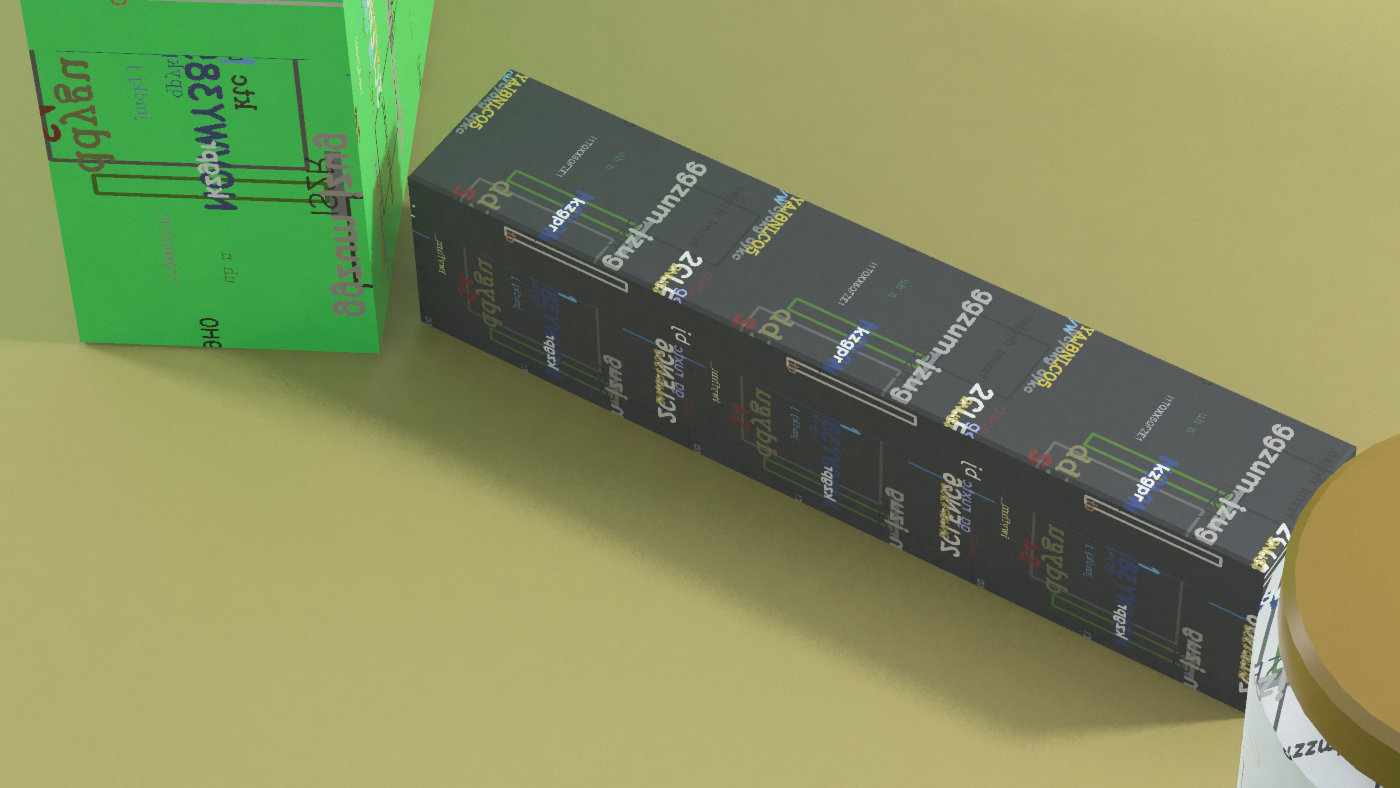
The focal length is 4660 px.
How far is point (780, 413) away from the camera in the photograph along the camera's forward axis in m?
0.922

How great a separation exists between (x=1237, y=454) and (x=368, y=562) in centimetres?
17.6

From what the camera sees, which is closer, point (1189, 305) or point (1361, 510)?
point (1361, 510)

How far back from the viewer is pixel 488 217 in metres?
0.934

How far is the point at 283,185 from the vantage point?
931mm

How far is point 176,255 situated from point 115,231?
0.044 ft

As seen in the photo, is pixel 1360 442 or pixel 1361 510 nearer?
pixel 1361 510

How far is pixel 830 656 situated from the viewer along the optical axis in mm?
913

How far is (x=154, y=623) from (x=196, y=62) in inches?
4.38

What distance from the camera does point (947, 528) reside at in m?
0.916

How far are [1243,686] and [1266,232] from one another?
0.425 feet

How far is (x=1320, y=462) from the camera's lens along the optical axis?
0.885m

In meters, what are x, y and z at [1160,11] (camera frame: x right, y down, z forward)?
(0.102, -0.085, 1.032)

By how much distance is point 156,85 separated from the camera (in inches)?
35.94

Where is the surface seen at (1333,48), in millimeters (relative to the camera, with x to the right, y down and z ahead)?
(139, -76, 1023)

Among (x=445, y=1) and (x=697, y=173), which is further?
(x=445, y=1)

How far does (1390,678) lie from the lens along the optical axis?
0.766m

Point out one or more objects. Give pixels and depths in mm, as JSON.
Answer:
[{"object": "box", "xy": [866, 379], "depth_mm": 901}]
